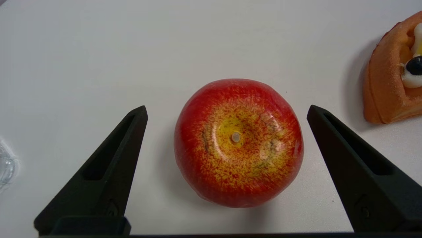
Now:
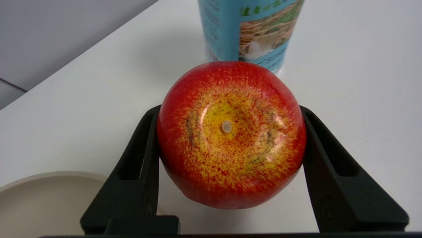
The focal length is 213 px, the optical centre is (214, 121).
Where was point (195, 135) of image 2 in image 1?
moved
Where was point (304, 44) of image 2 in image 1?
[49, 123]
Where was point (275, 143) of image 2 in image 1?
moved
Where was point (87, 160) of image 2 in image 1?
out of view
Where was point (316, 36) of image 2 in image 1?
[63, 110]
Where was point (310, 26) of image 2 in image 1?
[56, 100]
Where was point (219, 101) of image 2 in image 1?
moved
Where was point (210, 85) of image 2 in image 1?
moved
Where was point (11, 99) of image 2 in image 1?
out of view
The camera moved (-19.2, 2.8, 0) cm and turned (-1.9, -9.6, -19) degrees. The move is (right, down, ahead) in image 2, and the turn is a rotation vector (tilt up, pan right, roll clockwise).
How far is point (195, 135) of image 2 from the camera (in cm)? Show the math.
In image 1: it moved, so can't triangulate
Estimated depth ~ 8.4 cm
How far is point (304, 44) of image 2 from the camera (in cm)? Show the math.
In image 1: (49, 123)
Lens distortion: small
Without the rotation = (49, 123) rotated by (1.9, 9.6, 19) degrees = (107, 73)
Parallax in x = 107 - 304 = -197 px
Pixels from centre = 107 - 214 = -107 px
Depth = (focal length * move right - pixels from centre * move ahead) / parallax = (213 * (-19.2) - (-107) * 0) / (-197) = (-4089.6 - 0) / (-197) = -4089.6 / (-197) = 20.8 cm
